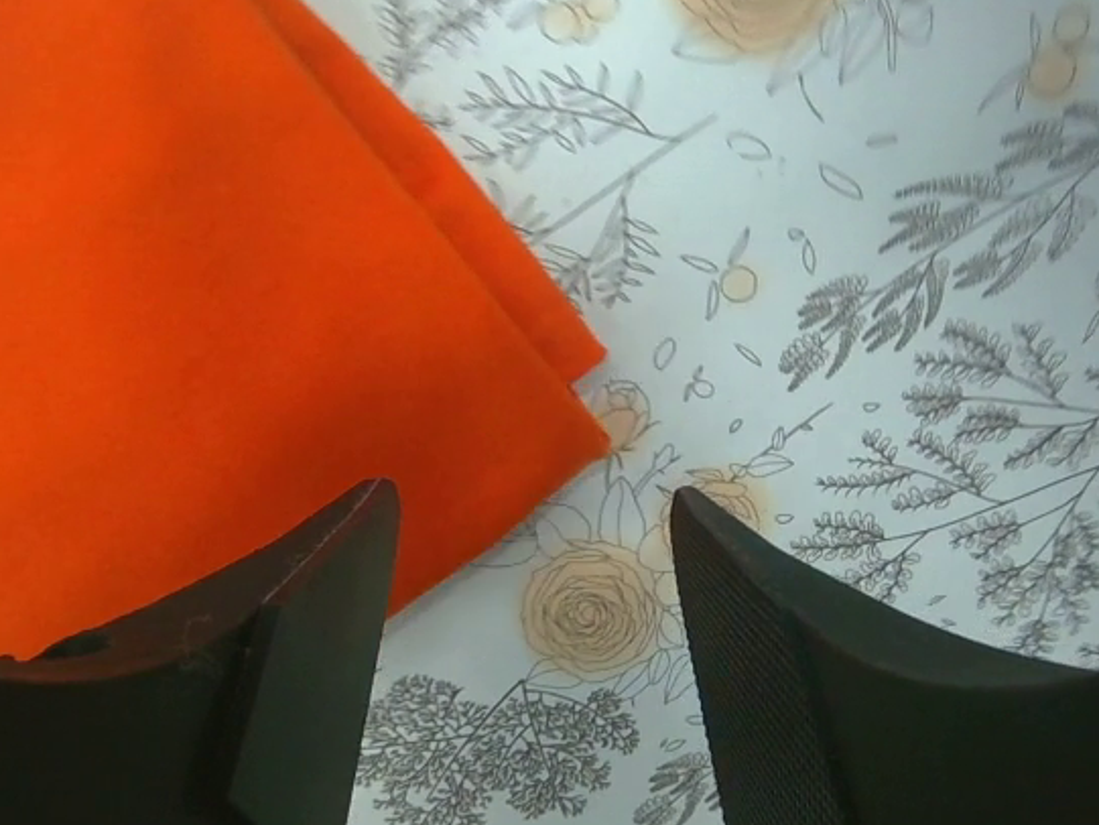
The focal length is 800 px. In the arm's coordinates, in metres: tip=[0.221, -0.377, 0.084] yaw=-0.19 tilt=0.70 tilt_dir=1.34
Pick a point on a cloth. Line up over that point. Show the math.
Cloth: pixel (187, 242)
Going straight down, the gripper lands at: (523, 449)
Gap right in the image ≈ -0.075 m
Gap up in the image ≈ 0.049 m
Image right, in the arm's axes = (cos(yaw), sin(yaw)) = (cos(-0.19), sin(-0.19)) = (0.982, -0.189)
Image up, in the arm's axes = (-sin(yaw), cos(yaw)) = (0.189, 0.982)
Move = gap right · image right + gap up · image up = -0.075 · (0.982, -0.189) + 0.049 · (0.189, 0.982) = (-0.064, 0.062) m
New position = tip + move = (0.221, -0.377) + (-0.064, 0.062) = (0.157, -0.315) m
Distance to move = √((-0.064)² + 0.062²) = 0.089 m
Lined up to begin with (within 0.02 m)? 0.089 ≥ 0.02, so no
